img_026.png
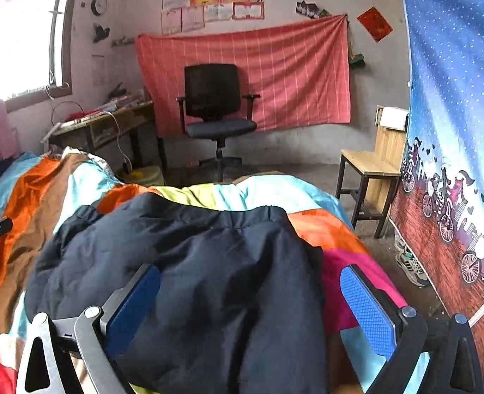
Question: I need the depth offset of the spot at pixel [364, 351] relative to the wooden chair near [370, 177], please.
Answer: -67.0 cm

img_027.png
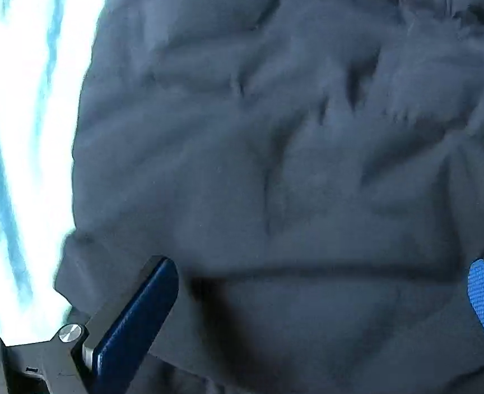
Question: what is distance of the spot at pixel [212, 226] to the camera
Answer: 12.7 cm

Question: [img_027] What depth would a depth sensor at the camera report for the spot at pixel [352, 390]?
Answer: 10.3 cm

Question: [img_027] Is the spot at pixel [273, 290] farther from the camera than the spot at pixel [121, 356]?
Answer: yes

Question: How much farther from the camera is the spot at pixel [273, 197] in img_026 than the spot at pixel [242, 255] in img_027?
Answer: 48.3 cm

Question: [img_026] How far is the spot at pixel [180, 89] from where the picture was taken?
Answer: 167.3 cm

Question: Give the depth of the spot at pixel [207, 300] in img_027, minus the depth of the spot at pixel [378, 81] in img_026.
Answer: -147.5 cm

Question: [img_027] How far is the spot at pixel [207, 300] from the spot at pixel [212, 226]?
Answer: 2.7 cm

